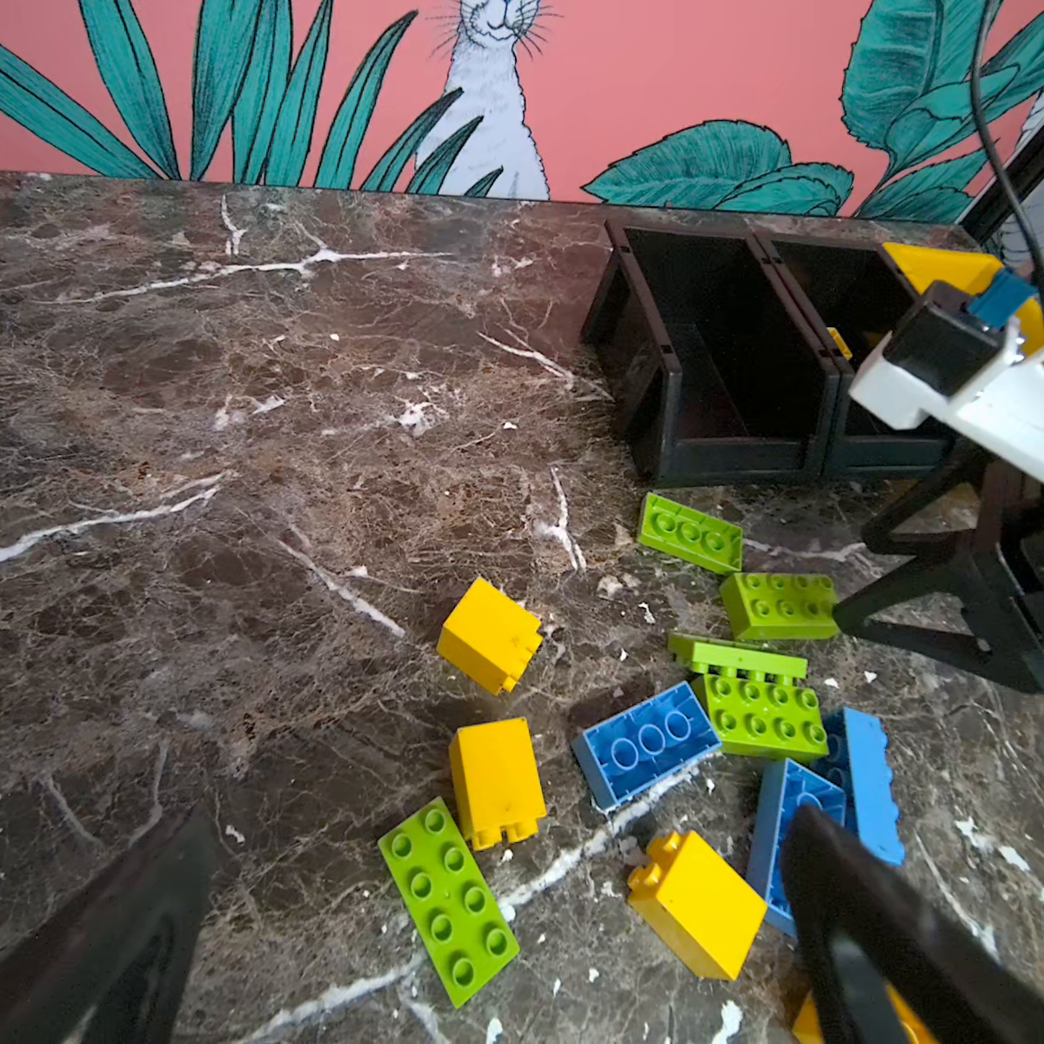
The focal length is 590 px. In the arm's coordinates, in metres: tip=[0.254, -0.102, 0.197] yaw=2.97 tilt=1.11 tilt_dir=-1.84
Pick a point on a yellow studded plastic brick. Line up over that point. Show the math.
Yellow studded plastic brick: pixel (694, 900)
Spot straight below the gripper: (395, 918)
Gap right in the picture ~ 0.118 m
Gap up in the picture ~ 0.004 m
Picture right, in the arm's axes = (cos(yaw), sin(yaw)) = (cos(2.97), sin(2.97)) = (-0.985, 0.171)
Picture up, in the arm's axes = (-sin(yaw), cos(yaw)) = (-0.171, -0.985)
Move = gap right * picture right + gap up * picture up = 0.118 * (-0.985, 0.171) + 0.004 * (-0.171, -0.985) = (-0.117, 0.016) m
Target = tip + move = (0.254, -0.102) + (-0.117, 0.016) = (0.137, -0.086) m
Distance to move = sqrt((-0.117)**2 + 0.016**2) = 0.118 m
Lined up before moving (within 0.02 m)? 0.118 >= 0.02, so no
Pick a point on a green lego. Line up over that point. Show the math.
Green lego: pixel (468, 937)
Spot straight below the gripper: (395, 918)
Gap right in the picture ~ 0.029 m
Gap up in the picture ~ -0.006 m
Picture right, in the arm's axes = (cos(yaw), sin(yaw)) = (cos(2.97), sin(2.97)) = (-0.985, 0.171)
Picture up, in the arm's axes = (-sin(yaw), cos(yaw)) = (-0.171, -0.985)
Move = gap right * picture right + gap up * picture up = 0.029 * (-0.985, 0.171) + (-0.006) * (-0.171, -0.985) = (-0.028, 0.011) m
Target = tip + move = (0.254, -0.102) + (-0.028, 0.011) = (0.226, -0.091) m
Distance to move = sqrt((-0.028)**2 + 0.011**2) = 0.030 m
Lined up before moving (within 0.02 m)? 0.030 >= 0.02, so no
